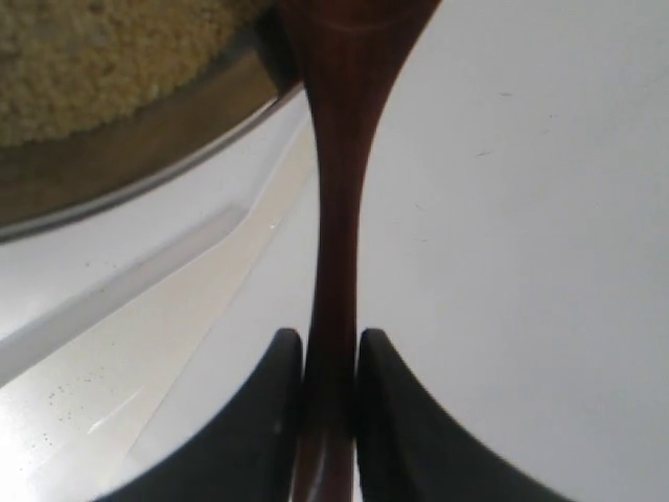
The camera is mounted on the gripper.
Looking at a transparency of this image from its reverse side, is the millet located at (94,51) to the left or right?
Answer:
right
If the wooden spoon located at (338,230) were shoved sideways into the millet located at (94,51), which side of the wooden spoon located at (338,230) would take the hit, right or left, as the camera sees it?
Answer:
left
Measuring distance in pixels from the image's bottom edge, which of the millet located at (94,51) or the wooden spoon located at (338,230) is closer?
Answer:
the wooden spoon
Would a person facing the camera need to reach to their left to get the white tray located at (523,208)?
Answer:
yes
